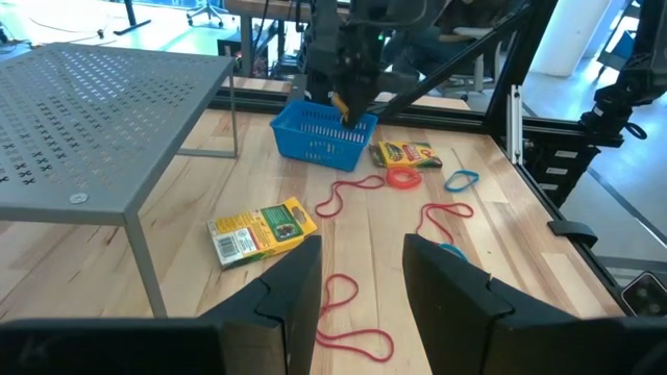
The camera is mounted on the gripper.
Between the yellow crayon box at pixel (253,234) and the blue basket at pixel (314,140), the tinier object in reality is the yellow crayon box.
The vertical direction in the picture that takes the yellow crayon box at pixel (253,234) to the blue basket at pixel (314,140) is up.
